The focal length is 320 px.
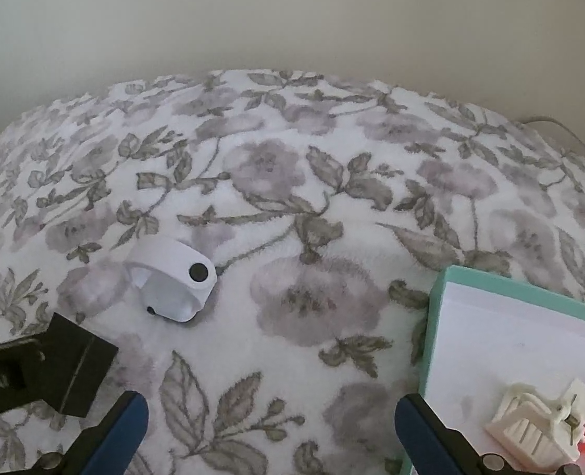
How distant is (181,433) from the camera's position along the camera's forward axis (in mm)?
136

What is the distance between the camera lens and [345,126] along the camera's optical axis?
28.3cm

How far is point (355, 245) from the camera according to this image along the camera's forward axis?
0.19 m

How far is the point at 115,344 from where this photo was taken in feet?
0.55

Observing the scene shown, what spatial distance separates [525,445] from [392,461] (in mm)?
75

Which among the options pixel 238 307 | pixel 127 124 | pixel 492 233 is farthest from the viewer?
pixel 127 124

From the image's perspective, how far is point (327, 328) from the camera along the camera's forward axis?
0.17 meters

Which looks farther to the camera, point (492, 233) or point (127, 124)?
point (127, 124)

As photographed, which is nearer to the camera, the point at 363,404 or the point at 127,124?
the point at 363,404

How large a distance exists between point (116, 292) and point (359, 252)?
0.16m

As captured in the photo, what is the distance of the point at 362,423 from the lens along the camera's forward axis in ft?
0.45

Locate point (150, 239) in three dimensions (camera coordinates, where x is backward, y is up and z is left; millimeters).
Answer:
(-160, 1, 75)

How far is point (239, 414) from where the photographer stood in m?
0.14

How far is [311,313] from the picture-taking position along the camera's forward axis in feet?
0.57

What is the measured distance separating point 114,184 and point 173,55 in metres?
0.28

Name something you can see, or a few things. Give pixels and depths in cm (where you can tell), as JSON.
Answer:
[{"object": "white clip", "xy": [534, 425]}, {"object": "teal-rimmed tray", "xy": [437, 310], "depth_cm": 13.9}]

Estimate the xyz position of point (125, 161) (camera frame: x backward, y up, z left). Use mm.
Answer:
(-287, 84, 163)

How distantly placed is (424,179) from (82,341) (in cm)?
25.7
